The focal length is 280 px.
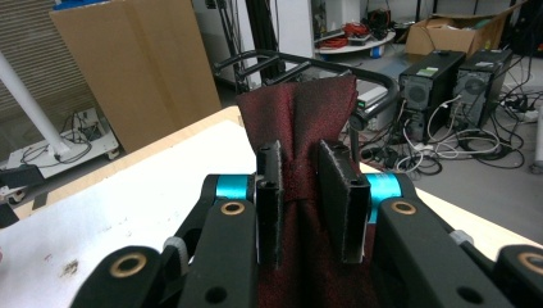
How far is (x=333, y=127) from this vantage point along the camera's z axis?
11.9 cm

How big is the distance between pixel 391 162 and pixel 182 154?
1148 mm

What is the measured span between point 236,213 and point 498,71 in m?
1.727

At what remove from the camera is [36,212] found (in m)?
0.455

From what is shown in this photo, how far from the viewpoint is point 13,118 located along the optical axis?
198.8cm

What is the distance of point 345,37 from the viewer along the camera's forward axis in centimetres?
272.4

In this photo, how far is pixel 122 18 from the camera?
1542 mm

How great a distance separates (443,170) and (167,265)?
1.501 meters

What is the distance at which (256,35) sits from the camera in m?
1.285

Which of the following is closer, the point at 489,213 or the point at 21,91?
the point at 489,213

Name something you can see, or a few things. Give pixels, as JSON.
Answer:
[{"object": "bow tie", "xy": [301, 109]}]

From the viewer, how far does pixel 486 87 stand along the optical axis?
4.377 ft

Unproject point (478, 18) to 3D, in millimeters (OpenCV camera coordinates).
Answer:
(1621, -1056, 2164)

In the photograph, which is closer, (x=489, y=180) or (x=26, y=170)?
(x=26, y=170)

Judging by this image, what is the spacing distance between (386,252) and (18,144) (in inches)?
108.35

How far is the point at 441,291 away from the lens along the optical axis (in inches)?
1.82

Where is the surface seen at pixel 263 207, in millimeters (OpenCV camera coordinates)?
(-2, 15, 78)

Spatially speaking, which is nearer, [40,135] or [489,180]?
[489,180]
